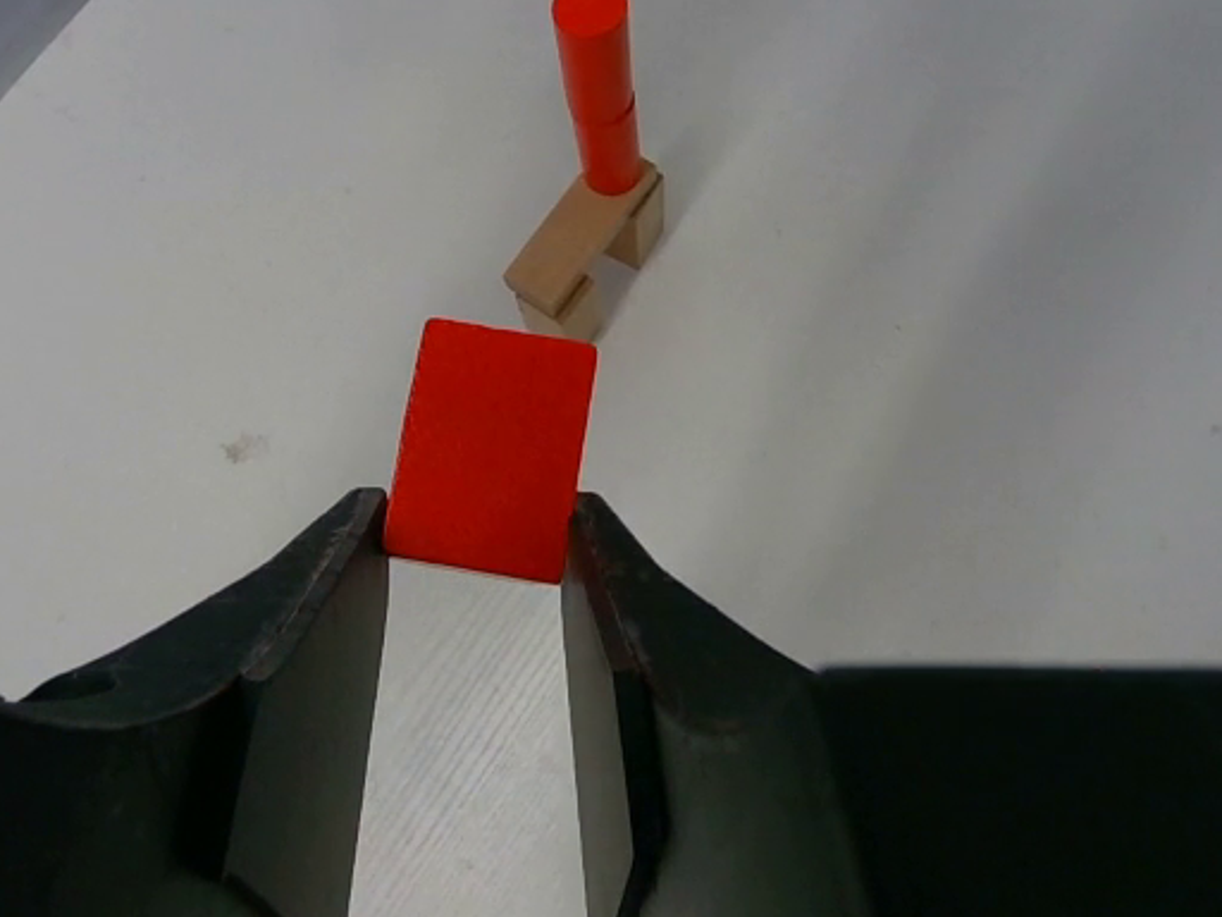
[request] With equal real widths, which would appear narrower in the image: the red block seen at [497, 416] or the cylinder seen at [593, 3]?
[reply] the cylinder
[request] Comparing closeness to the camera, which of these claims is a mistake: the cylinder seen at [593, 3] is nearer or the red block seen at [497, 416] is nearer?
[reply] the cylinder is nearer
